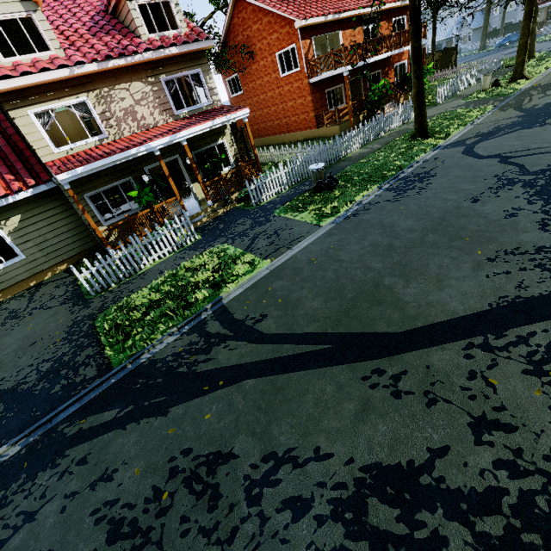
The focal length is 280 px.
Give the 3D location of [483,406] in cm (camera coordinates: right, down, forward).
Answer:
(259, 163, 343)

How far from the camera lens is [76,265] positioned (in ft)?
38.9

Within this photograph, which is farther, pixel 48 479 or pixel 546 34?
pixel 546 34

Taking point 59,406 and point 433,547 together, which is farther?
point 59,406

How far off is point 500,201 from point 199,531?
9.16 m

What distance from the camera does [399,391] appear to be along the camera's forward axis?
387cm

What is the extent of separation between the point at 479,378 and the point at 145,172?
1335 centimetres

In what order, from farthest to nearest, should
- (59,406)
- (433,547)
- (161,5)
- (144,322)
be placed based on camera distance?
(161,5) > (144,322) > (59,406) > (433,547)

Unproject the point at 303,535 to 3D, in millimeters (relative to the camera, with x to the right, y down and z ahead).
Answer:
(296, 2753, 2912)

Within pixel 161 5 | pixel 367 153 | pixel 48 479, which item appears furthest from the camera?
pixel 367 153

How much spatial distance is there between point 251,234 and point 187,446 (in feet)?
22.6

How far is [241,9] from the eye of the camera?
1920 cm

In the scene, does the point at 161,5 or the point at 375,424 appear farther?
the point at 161,5

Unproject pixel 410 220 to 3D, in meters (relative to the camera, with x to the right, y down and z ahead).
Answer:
(3.73, -1.51, 7.62)

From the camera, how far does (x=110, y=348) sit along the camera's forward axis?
21.6 ft

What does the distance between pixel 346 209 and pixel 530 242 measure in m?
5.01

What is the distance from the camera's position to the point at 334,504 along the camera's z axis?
120 inches

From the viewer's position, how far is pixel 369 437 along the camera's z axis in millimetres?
3496

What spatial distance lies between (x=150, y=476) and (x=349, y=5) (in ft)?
87.7

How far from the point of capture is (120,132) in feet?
36.8

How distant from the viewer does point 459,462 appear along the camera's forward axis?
305 centimetres

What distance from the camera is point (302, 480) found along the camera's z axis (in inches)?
131

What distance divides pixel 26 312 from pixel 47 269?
2.99 meters
